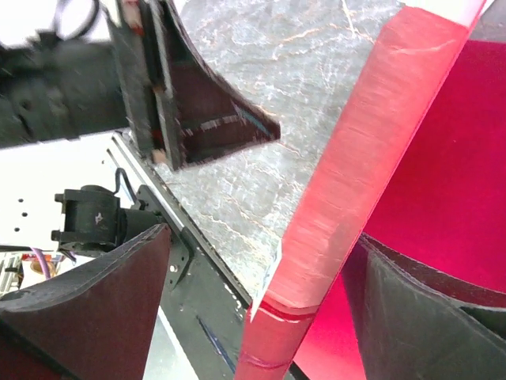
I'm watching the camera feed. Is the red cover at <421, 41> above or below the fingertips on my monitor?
above
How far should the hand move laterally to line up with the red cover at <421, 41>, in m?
right 0.046
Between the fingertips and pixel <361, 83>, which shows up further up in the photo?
pixel <361, 83>
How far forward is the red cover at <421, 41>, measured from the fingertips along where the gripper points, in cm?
0.8
